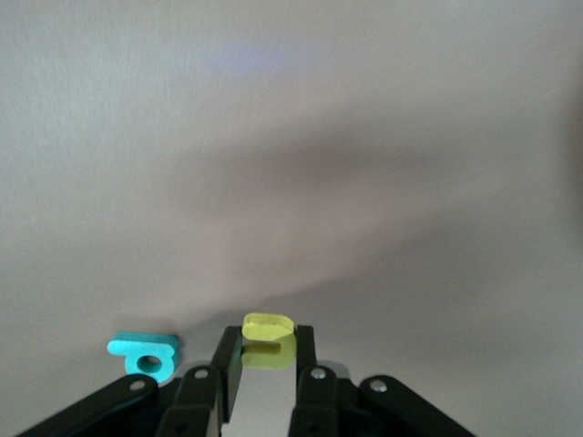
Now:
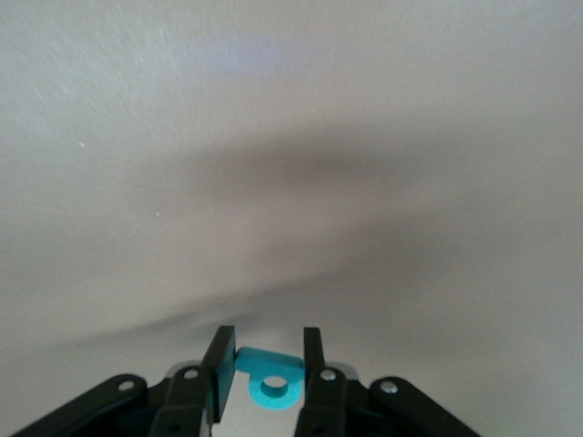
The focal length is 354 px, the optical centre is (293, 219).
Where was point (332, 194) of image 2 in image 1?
[226, 188]
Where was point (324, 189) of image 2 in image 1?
[216, 184]
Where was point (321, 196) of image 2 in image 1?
[213, 191]
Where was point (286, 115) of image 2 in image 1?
[159, 105]
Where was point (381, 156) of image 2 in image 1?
[275, 141]
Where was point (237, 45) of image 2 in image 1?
[91, 31]
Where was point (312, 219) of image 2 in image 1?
[208, 218]
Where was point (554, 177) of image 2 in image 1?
[490, 151]
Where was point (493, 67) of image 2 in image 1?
[395, 29]
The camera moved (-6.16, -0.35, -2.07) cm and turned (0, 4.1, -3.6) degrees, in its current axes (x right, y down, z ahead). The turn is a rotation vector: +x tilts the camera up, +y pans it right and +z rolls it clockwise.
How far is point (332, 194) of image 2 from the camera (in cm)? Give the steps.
Match in image 1: (226, 188)
Lens distortion: small
Without the rotation = (226, 188) rotated by (0, -4.1, 3.6) degrees = (202, 182)
Shift in x = 202 - 332 = -130 px
Pixels from centre = 202 - 293 = -91 px
Depth = (focal length * move right - pixels from centre * move ahead) / shift = (354 * (-6.16) - (-91) * (-2.07)) / (-130) = (-2180.64 - 188.37) / (-130) = -2369.01 / (-130) = 18.2 cm
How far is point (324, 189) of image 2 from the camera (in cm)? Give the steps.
Match in image 1: (216, 184)
Lens distortion: small
Without the rotation = (216, 184) rotated by (0, -4.1, 3.6) degrees = (191, 178)
Shift in x = 191 - 324 = -133 px
Pixels from centre = 191 - 293 = -102 px
Depth = (focal length * move right - pixels from centre * move ahead) / shift = (354 * (-6.16) - (-102) * (-2.07)) / (-133) = (-2180.64 - 211.14) / (-133) = -2391.78 / (-133) = 18.0 cm
